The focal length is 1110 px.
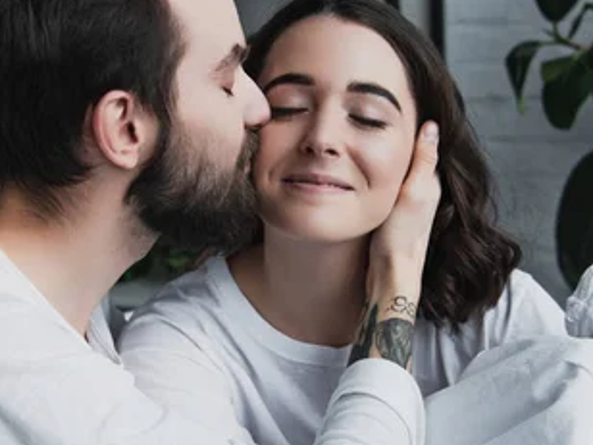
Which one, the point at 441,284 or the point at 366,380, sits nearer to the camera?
the point at 366,380

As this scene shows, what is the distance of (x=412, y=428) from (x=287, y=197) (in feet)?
1.16

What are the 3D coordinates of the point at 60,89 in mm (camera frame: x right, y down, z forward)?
(-238, -134, 1120)

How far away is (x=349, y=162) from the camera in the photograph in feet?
4.26

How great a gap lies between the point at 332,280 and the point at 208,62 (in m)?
0.35

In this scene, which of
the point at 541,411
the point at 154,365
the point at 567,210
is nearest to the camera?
the point at 541,411

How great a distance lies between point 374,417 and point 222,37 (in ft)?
1.44

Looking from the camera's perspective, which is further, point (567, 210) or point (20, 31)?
point (567, 210)

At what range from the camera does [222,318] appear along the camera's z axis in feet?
4.53

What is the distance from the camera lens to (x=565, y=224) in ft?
7.15

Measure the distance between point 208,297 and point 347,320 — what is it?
18 centimetres

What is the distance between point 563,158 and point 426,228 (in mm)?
1380

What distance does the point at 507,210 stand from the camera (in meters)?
2.60

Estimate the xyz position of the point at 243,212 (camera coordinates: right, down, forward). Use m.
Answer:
(-0.06, -0.01, 1.26)

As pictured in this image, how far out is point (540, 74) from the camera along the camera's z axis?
247 cm

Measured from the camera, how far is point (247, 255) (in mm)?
1473

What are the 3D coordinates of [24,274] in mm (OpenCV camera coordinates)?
(-273, 52, 1106)

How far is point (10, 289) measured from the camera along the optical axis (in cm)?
102

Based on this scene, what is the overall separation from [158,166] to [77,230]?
0.36 feet

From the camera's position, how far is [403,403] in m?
1.07

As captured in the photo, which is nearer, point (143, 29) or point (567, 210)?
point (143, 29)

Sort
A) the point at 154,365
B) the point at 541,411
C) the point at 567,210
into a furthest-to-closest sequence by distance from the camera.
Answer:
the point at 567,210 → the point at 154,365 → the point at 541,411

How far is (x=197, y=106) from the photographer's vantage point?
1185mm
